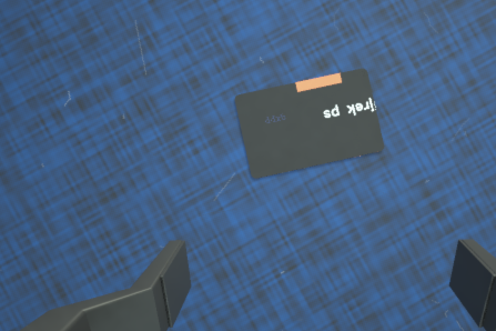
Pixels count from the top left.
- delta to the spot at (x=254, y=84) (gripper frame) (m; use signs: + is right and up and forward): (-0.03, 0.06, 0.12)
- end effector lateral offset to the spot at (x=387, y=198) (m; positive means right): 0.05
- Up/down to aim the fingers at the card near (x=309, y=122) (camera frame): up
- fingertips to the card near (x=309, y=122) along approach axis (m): 0.11
